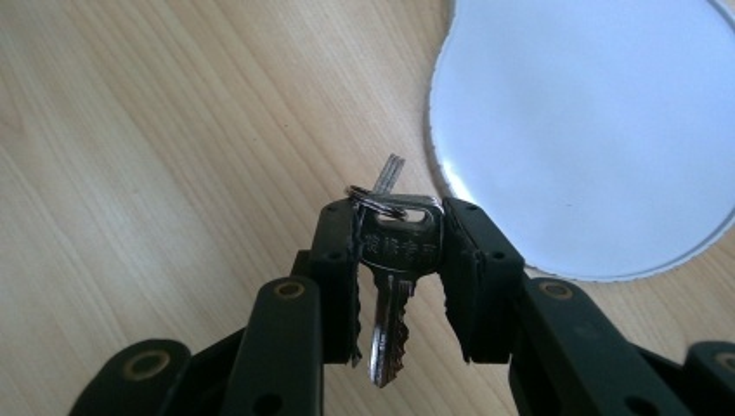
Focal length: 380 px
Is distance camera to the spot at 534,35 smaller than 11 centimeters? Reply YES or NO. NO
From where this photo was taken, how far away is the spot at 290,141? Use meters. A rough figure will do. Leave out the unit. 0.20
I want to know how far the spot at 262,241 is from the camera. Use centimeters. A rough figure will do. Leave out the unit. 20
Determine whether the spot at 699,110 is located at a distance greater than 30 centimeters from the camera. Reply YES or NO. NO
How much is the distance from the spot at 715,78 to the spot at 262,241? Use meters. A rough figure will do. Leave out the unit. 0.25
